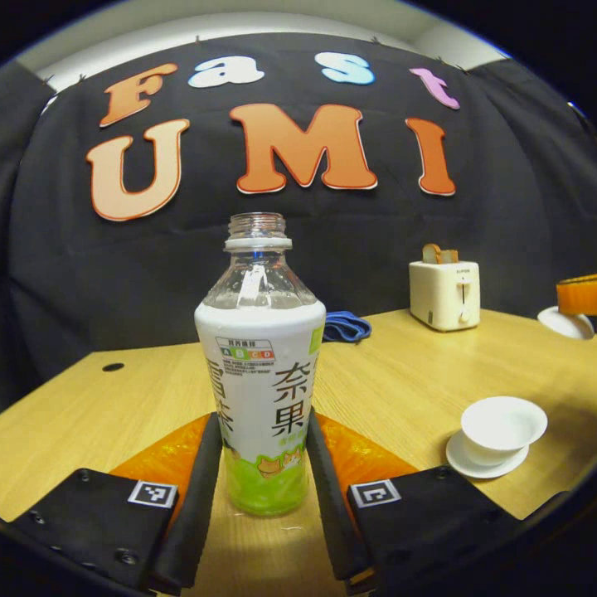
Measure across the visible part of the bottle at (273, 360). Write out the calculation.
Actual span ≈ 4.5 cm
Endpoints: (209, 373), (318, 352)
Apparent span = √((318 − 209)² + (373 − 352)²) = 111 px
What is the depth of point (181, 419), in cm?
29.4
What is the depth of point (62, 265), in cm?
55.7
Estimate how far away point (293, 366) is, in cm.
9.6
